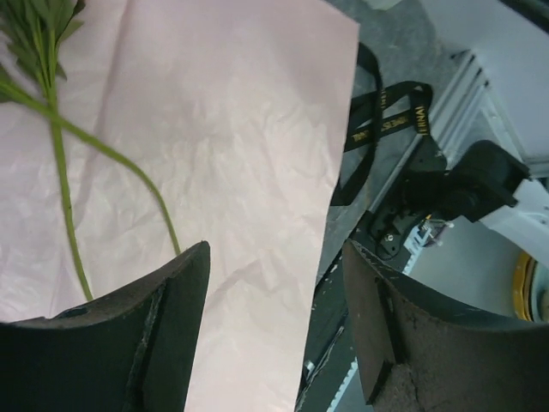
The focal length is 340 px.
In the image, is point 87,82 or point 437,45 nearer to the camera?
point 87,82

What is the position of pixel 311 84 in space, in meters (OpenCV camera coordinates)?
(0.038, -0.145, 0.397)

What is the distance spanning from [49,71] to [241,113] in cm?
17.3

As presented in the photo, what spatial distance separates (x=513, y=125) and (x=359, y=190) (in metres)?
0.444

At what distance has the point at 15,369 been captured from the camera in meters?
0.044

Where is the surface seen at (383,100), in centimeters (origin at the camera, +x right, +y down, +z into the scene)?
(14.5, -15.0, 47.0)

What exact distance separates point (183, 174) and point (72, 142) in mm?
99

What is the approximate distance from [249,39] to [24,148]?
0.238 metres

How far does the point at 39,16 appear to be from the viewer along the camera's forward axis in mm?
261

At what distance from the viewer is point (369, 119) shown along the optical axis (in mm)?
473

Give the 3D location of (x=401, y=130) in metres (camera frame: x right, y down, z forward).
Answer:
(0.186, -0.116, 0.508)

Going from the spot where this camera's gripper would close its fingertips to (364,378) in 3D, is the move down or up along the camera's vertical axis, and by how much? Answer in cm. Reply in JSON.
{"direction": "down", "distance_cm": 3.9}

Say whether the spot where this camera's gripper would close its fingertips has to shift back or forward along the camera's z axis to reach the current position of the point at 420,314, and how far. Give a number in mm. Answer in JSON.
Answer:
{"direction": "back", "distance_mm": 77}

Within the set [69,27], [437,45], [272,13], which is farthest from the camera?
[437,45]

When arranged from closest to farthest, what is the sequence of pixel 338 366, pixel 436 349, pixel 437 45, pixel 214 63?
1. pixel 436 349
2. pixel 214 63
3. pixel 338 366
4. pixel 437 45

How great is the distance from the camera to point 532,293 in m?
0.634

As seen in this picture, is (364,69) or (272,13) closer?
(272,13)

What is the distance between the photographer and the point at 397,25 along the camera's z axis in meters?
0.503

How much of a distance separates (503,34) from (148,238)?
633 millimetres

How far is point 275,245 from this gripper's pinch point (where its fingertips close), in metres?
0.250

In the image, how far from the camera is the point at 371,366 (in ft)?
0.338

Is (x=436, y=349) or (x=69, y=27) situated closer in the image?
(x=436, y=349)

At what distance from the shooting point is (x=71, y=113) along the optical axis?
0.291 metres

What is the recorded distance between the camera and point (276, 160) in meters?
0.385

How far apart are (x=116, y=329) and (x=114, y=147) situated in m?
0.283

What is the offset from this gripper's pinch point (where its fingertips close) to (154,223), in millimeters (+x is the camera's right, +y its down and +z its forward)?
(-120, -3, 178)

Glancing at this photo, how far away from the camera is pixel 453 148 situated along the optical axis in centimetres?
57.2
